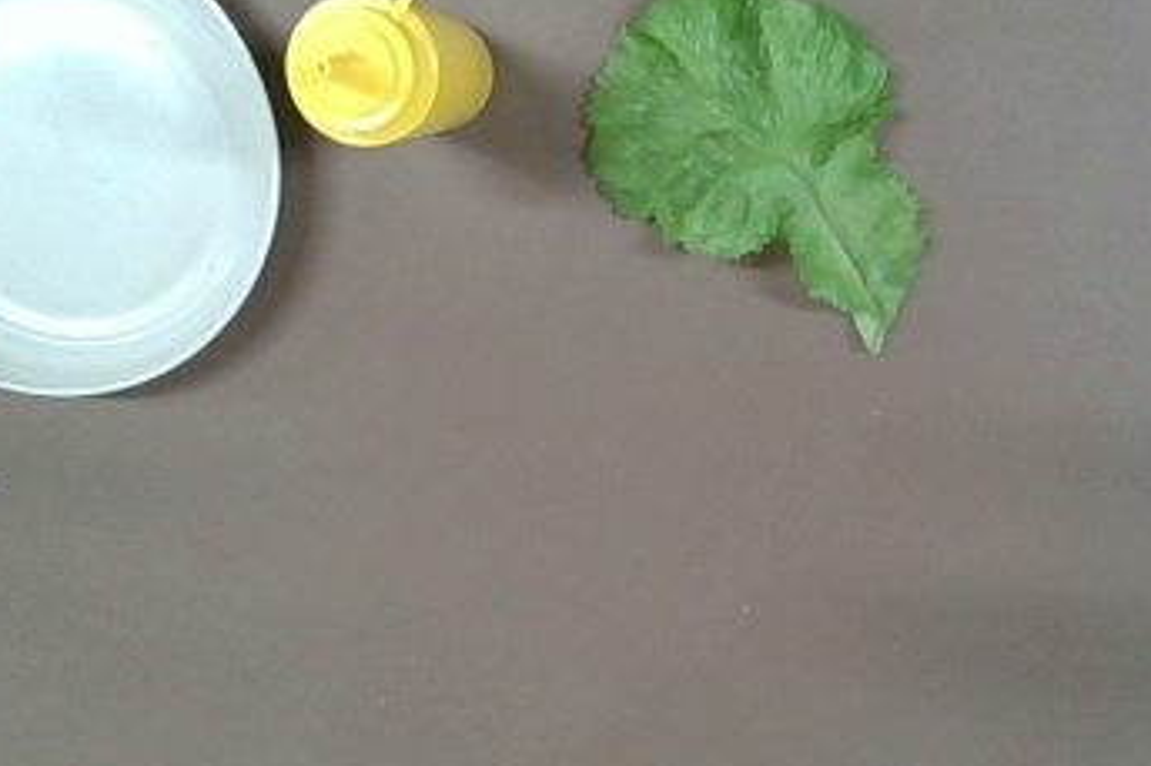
Is the cream-white plate seen at (38, 118) lost if only the left half of the frame is kept? Answer: no
Wedging a spacer between the green lettuce leaf and the yellow squeeze bottle seen at (379, 68), should it be placed just right or left of the green lettuce leaf in the image? Answer: left
Which way do you tap the yellow squeeze bottle seen at (379, 68), right or left in this view, to open the gap between it and the green lettuce leaf? Answer: left
